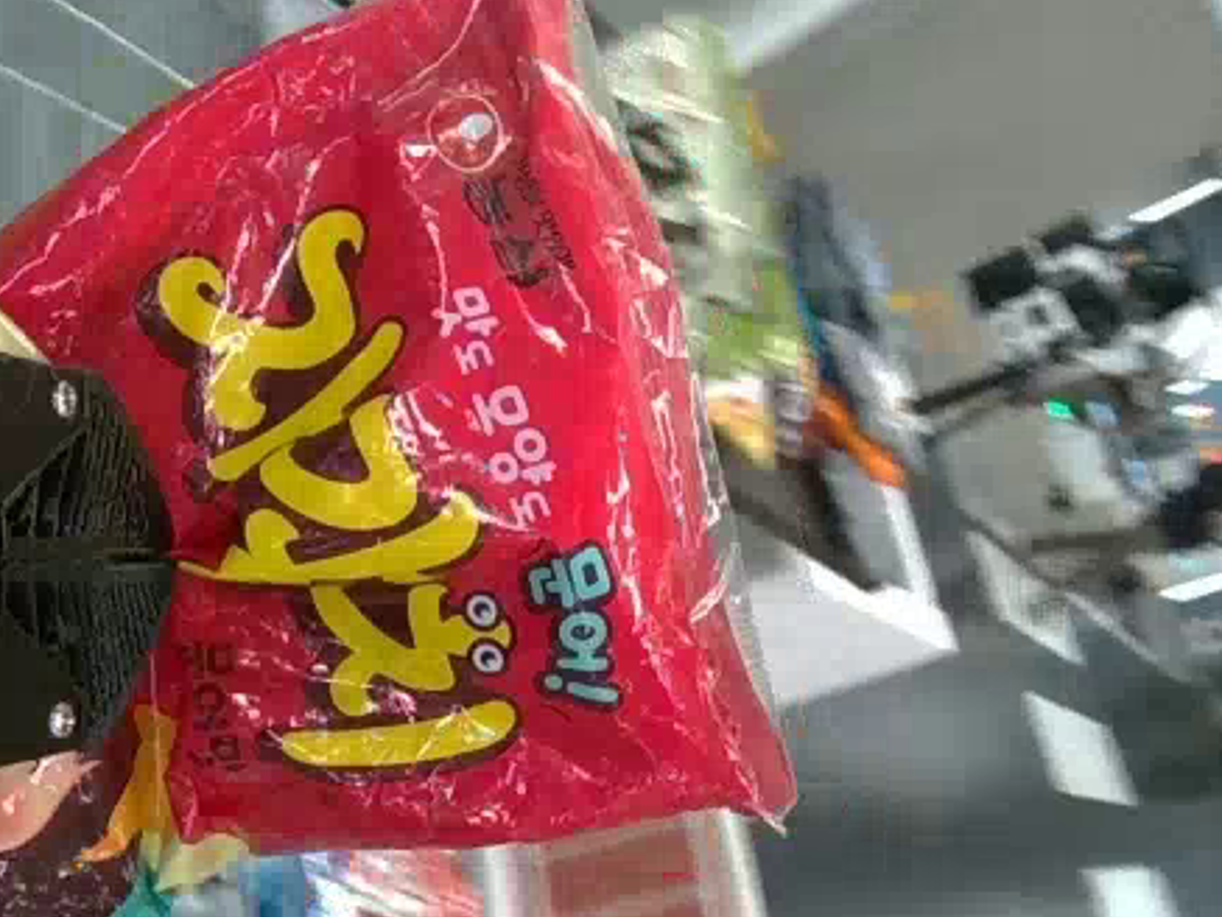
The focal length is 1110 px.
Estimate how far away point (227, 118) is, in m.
0.160
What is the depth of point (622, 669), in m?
0.159
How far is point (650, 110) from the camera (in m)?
0.426
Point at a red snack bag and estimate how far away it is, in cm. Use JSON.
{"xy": [370, 292], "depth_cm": 15.3}
